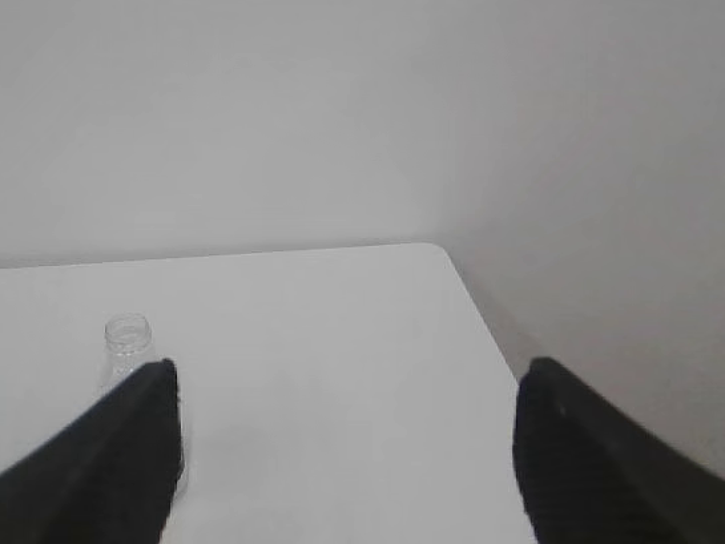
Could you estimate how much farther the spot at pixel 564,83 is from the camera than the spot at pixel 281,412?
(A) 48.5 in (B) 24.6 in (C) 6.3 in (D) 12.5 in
(C)
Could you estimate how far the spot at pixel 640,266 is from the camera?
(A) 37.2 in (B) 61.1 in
(A)
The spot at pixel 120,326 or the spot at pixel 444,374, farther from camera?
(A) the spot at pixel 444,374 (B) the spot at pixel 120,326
(A)
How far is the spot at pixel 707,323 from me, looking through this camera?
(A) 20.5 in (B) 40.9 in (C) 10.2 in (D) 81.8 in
(B)
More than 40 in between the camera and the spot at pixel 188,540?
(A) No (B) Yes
(A)
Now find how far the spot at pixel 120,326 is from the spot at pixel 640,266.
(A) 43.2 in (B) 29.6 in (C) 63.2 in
(B)
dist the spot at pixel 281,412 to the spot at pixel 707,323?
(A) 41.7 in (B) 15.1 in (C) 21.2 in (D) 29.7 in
(D)
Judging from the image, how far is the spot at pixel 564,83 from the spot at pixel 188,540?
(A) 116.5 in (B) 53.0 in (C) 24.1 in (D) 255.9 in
(C)
